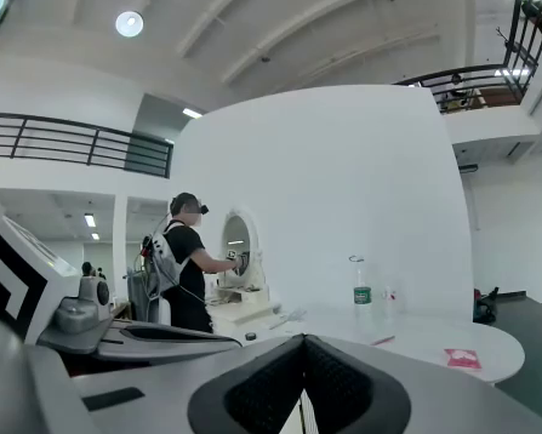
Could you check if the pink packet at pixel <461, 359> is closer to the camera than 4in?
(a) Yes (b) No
(b) No
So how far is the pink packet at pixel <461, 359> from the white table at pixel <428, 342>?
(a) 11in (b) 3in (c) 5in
(c) 5in
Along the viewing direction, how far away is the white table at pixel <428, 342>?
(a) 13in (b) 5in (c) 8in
(a) 13in
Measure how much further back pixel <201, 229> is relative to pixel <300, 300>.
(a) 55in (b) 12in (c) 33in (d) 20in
(c) 33in
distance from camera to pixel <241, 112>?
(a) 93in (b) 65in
(b) 65in
